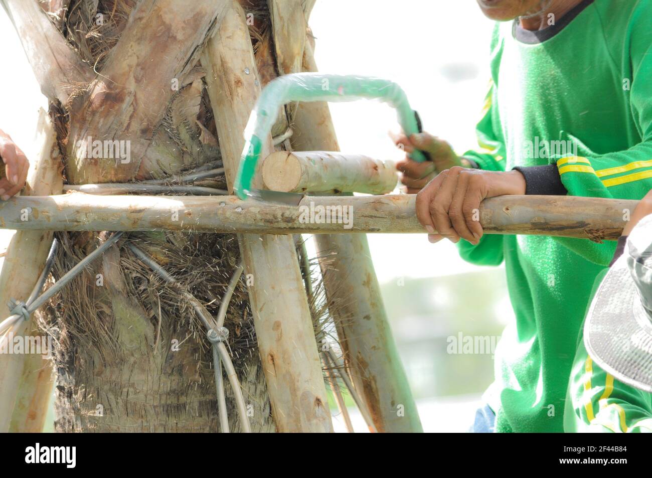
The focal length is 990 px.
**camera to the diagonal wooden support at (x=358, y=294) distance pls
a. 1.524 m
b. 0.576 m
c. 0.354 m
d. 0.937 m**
a. 1.524 m

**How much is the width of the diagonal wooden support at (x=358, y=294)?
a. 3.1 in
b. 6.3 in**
a. 3.1 in

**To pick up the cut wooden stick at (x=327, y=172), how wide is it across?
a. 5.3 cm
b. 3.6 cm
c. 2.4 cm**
a. 5.3 cm

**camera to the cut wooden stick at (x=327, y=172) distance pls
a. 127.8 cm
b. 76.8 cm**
a. 127.8 cm

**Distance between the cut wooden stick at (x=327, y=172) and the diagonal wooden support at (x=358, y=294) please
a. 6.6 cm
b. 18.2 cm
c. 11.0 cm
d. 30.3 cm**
d. 30.3 cm

